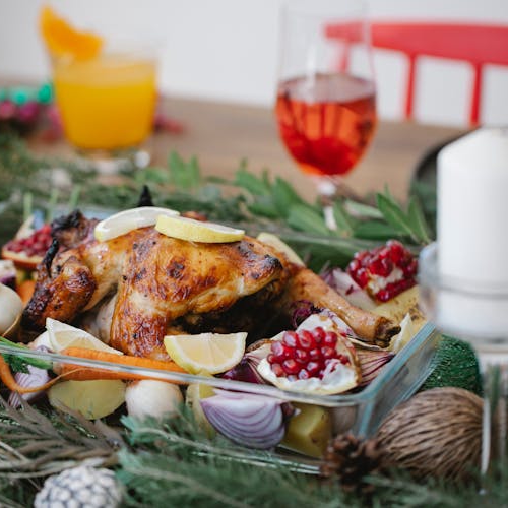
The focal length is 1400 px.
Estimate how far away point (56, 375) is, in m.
0.780
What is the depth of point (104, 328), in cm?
85.1
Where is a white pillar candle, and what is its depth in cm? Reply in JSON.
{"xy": [494, 223], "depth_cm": 62.9}
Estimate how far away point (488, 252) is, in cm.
63.4
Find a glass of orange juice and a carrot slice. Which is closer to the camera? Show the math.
Glass of orange juice: pixel (108, 102), depth ≈ 129.5 cm
Carrot slice: pixel (114, 360), depth ≈ 79.3 cm
Comparison: 79.3 < 129.5
Closer to the camera: carrot slice
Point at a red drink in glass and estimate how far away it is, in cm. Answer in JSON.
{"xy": [326, 121], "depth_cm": 108.9}
